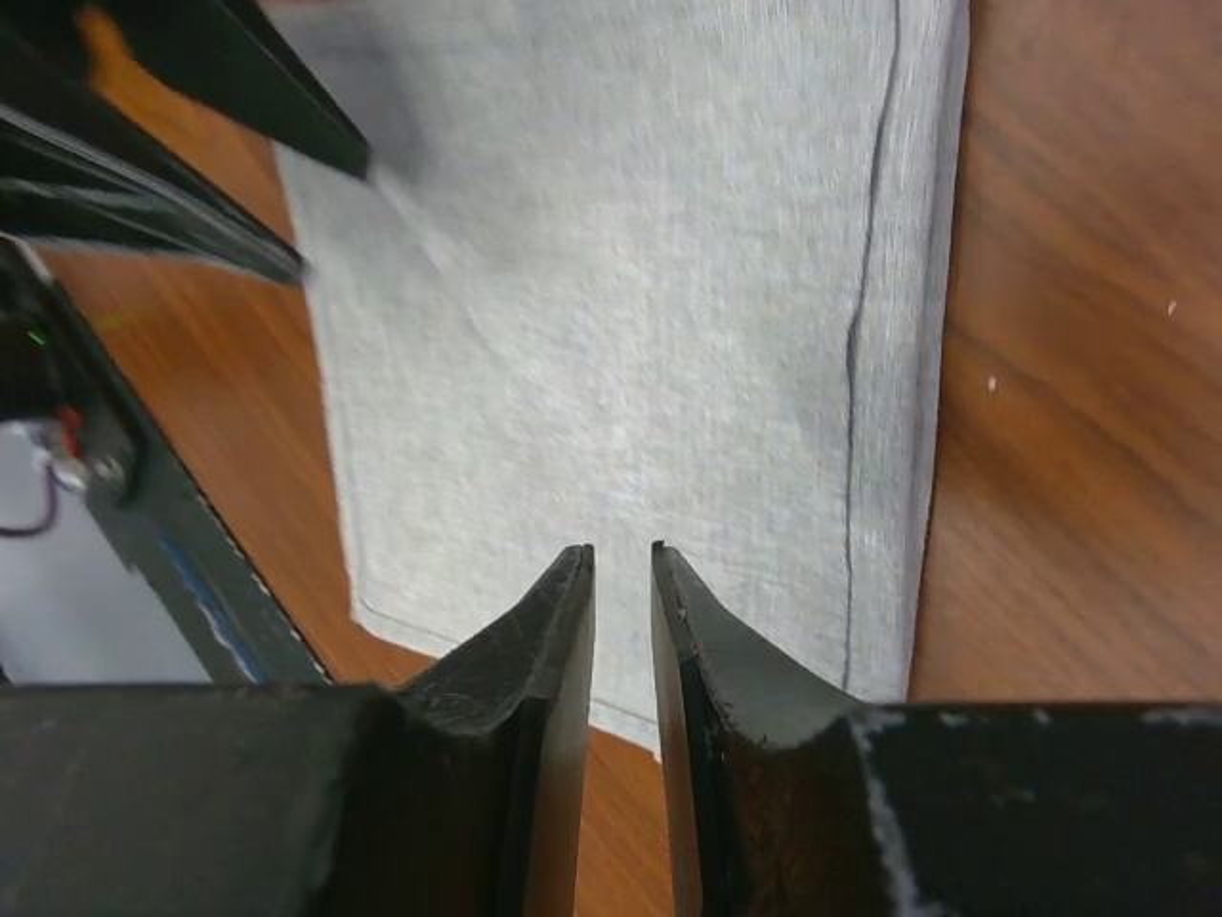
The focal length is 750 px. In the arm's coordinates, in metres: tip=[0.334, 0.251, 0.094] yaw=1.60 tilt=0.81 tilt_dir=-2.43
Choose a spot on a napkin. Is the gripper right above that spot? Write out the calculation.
Napkin: at (631, 287)
Going straight down, the gripper lands at: (776, 468)
Offset right in the image: about -0.048 m
Offset up in the image: about 0.049 m
Image right, in the arm's axes = (cos(yaw), sin(yaw)) = (cos(1.60), sin(1.60)) = (-0.029, 1.000)
Image up, in the arm's axes = (-sin(yaw), cos(yaw)) = (-1.000, -0.029)
Move = offset right * image right + offset up * image up = -0.048 * (-0.029, 1.000) + 0.049 * (-1.000, -0.029) = (-0.048, -0.049) m
Goal = tip + move = (0.334, 0.251) + (-0.048, -0.049) = (0.286, 0.202) m
Length of the move = sqrt((-0.048)^2 + (-0.049)^2) = 0.069 m
Lined up (within 0.02 m)? 0.069 >= 0.02, so no
